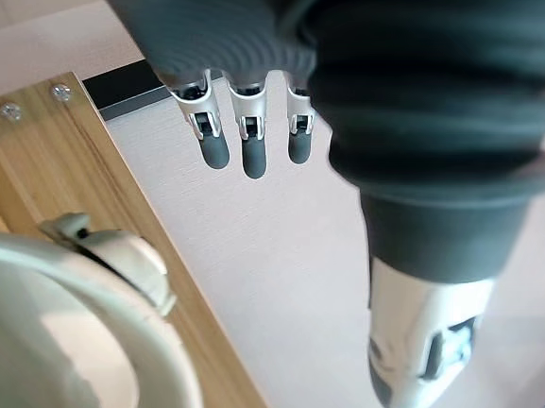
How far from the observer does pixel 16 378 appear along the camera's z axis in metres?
0.097

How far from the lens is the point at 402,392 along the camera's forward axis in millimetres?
60

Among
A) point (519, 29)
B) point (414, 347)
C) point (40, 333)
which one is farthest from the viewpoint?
point (40, 333)

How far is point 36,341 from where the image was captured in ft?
0.334

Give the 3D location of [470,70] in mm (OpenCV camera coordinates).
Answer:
(27, -18, 39)

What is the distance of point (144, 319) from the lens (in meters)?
0.074

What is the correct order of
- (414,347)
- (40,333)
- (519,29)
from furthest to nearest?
(40,333) > (414,347) > (519,29)

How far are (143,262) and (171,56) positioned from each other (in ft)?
0.177

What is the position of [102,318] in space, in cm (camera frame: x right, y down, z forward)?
(-6.3, 4.3, 10.6)

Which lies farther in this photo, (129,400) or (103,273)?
(129,400)

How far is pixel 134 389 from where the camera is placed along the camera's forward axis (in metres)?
0.112

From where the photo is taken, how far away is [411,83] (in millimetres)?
42

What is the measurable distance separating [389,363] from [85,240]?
0.238ft

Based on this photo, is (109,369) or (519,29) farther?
(109,369)

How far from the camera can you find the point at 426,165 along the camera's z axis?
1.81 inches

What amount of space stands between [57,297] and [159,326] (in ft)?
0.178

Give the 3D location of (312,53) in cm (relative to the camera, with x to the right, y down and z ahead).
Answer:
(0.9, -3.3, 6.4)

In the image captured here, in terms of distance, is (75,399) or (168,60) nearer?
(168,60)

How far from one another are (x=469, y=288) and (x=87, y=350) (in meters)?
0.127

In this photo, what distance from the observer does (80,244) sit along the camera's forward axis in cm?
6.3

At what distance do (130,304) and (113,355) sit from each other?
2.27 inches

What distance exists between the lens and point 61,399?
0.104 metres

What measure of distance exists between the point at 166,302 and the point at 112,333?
0.042 m
